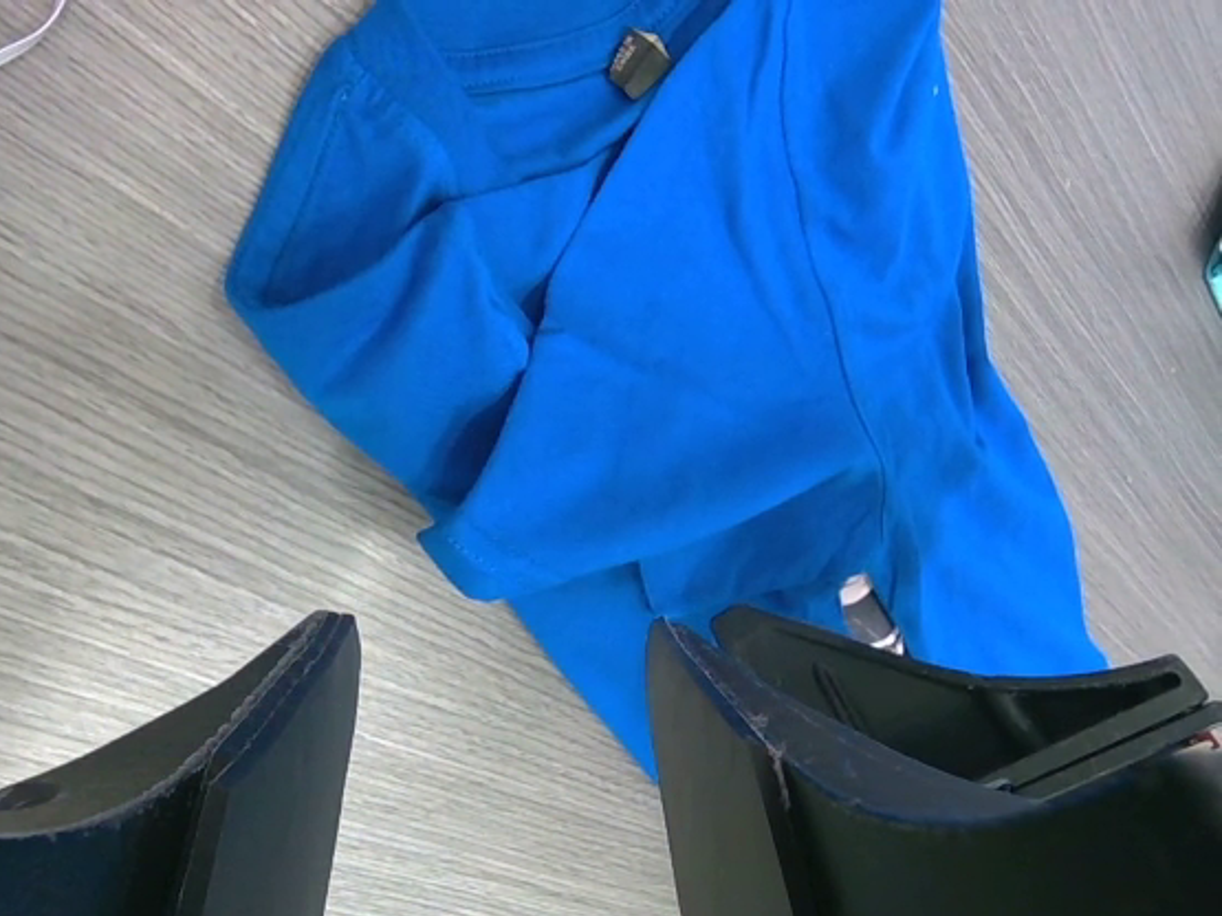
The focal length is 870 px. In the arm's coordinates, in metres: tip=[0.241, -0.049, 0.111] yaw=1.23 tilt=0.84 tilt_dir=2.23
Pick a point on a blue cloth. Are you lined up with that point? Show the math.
Blue cloth: pixel (657, 342)
Spot straight below the gripper: (312, 538)
Gap right in the picture ~ 0.103 m
Gap up in the picture ~ 0.053 m
Picture right, in the arm's axes = (cos(yaw), sin(yaw)) = (cos(1.23), sin(1.23)) = (0.334, 0.942)
Picture up, in the arm's axes = (-sin(yaw), cos(yaw)) = (-0.942, 0.334)
Move = gap right * picture right + gap up * picture up = 0.103 * (0.334, 0.942) + 0.053 * (-0.942, 0.334) = (-0.016, 0.115) m
New position = tip + move = (0.241, -0.049) + (-0.016, 0.115) = (0.225, 0.066) m
Distance to move = sqrt((-0.016)**2 + 0.115**2) = 0.116 m
Lined up (within 0.02 m)? 0.116 >= 0.02, so no
